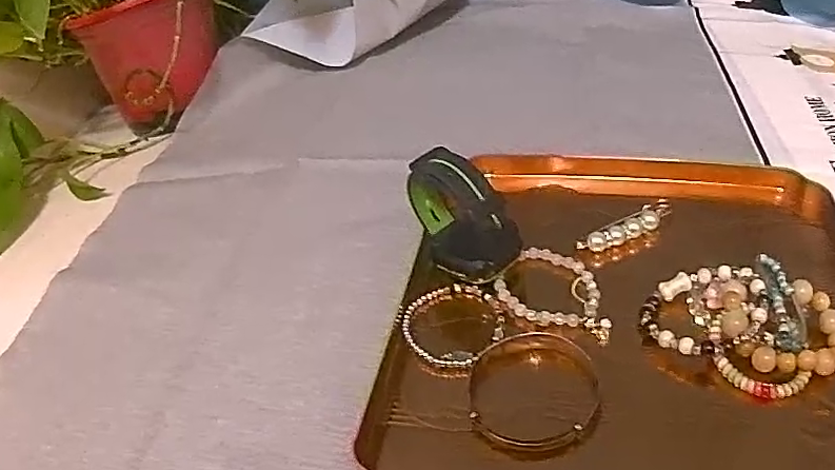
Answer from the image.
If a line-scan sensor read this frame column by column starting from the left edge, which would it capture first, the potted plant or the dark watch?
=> the potted plant
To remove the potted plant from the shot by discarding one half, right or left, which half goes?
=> left
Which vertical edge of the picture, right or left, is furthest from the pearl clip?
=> left
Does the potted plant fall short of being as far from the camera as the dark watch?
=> no
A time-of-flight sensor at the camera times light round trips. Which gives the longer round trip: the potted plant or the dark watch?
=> the potted plant
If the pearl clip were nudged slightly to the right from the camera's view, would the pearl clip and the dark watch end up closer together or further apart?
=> further apart
